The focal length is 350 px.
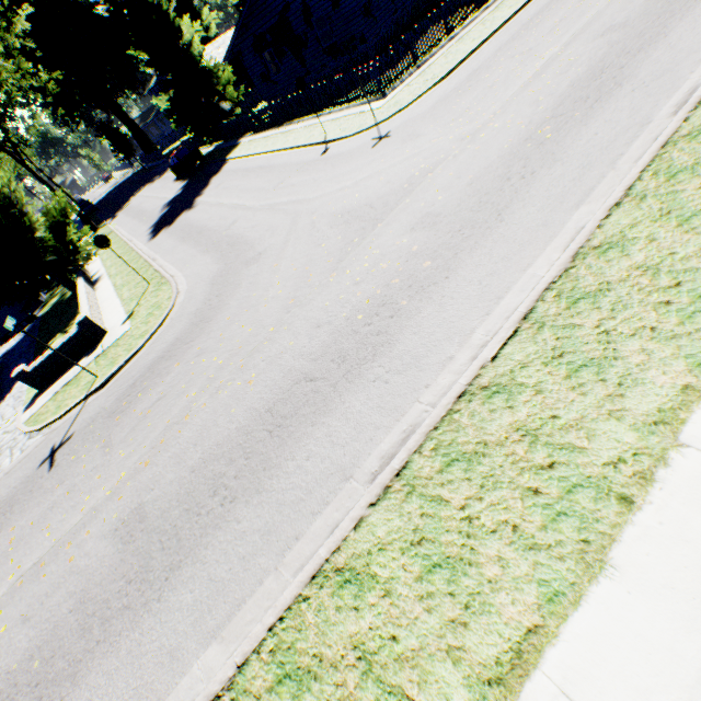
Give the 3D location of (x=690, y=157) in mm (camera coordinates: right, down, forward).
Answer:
(4992, -2838, 5145)

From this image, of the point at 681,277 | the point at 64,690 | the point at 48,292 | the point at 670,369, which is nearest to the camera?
the point at 670,369

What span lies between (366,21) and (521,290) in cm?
2583

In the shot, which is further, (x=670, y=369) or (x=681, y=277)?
(x=681, y=277)

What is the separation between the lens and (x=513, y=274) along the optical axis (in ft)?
18.0

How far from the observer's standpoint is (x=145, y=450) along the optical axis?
7.04 metres

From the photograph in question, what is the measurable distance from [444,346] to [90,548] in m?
6.82

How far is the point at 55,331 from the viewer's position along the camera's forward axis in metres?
16.7

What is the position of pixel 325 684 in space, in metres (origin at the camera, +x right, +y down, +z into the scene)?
(-0.23, 3.06, 3.21)

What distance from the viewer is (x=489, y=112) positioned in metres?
9.58

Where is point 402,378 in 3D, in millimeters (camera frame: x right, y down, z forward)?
(770, 413, 5188)

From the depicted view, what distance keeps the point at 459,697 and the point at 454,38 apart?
22.1 m

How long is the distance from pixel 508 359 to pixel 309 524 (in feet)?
10.7

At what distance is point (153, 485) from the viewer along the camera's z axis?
6.25m

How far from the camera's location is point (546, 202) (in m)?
6.18

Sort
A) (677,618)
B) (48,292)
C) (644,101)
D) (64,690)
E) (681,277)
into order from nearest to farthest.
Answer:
(677,618)
(681,277)
(64,690)
(644,101)
(48,292)

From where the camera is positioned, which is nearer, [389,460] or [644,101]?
[389,460]

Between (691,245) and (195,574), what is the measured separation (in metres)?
7.57

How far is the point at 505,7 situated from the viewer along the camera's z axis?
1545cm

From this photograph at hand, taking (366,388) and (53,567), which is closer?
(366,388)

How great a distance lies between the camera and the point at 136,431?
7.68 m

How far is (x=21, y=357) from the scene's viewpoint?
16562 millimetres

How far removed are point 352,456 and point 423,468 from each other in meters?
1.07
